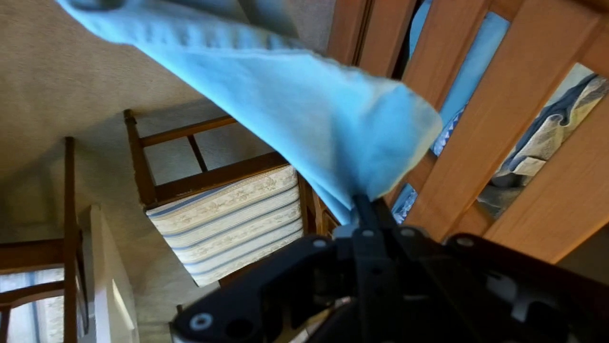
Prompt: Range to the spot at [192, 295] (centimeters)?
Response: Looks like 216.2cm.

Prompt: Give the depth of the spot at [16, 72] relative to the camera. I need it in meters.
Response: It's roughly 0.908m from the lens.

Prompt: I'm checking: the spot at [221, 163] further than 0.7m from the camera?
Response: yes

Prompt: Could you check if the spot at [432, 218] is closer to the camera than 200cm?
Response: yes

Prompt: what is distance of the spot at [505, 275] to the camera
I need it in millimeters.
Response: I'd say 106mm.

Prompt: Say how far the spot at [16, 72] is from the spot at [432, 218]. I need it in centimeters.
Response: They're about 118.4cm apart.

